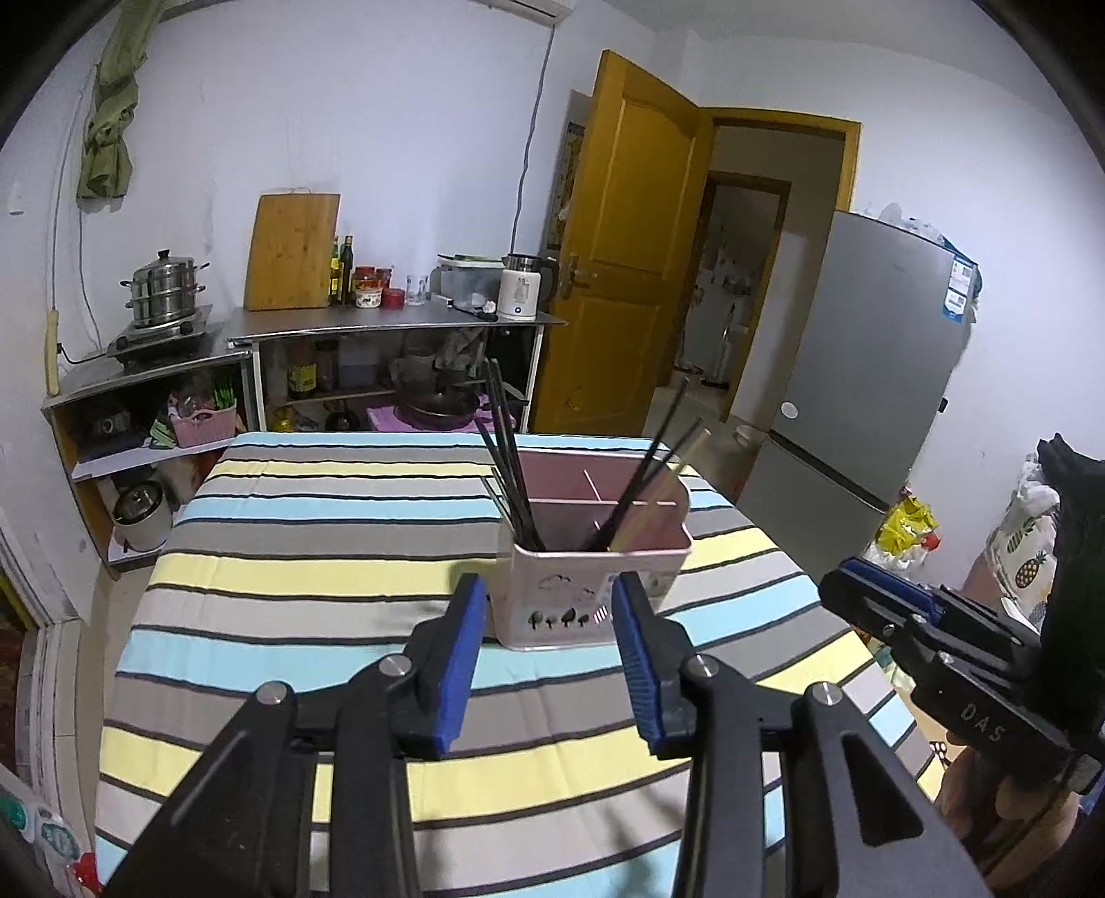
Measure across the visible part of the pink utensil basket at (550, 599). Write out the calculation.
Actual span ≈ 16.7 cm
Edges: (585, 644), (595, 453)
Apparent span = √((595 − 585)² + (644 − 453)²) = 191 px
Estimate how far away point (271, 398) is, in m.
1.28
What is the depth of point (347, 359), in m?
1.43
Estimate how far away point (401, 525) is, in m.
0.43
